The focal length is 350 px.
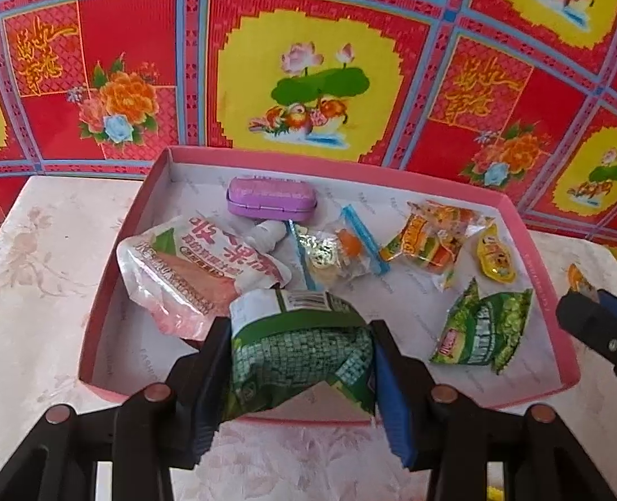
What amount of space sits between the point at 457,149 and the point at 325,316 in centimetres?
19.6

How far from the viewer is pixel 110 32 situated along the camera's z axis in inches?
5.97

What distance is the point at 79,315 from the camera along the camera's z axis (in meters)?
0.168

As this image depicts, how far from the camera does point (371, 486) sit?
0.465ft

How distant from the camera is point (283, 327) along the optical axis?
0.324 ft

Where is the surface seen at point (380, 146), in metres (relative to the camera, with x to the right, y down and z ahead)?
(0.052, -0.074, 0.235)

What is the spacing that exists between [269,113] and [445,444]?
0.208 metres

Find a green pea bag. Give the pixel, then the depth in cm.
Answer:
[484,329], 17.6 cm

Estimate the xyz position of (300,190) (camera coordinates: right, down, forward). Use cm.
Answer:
(-0.5, -4.0, 22.6)

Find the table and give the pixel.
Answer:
(13, 304)

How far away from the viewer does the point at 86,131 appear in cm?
20.5

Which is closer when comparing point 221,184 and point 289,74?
point 289,74

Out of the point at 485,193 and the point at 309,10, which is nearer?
the point at 309,10

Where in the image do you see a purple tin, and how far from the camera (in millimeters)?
[270,195], 208 millimeters

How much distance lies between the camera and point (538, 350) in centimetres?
20.3

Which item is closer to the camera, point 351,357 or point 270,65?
point 351,357

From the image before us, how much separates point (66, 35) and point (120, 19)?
1.61 inches

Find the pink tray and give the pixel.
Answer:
(545, 298)

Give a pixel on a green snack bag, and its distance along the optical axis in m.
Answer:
(298,349), 0.094 m

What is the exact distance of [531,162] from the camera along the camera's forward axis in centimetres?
24.2

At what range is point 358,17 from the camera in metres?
0.161

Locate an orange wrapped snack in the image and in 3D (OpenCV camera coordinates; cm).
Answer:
(430,236), at (8.3, -0.9, 22.4)

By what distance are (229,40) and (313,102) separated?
0.067 metres
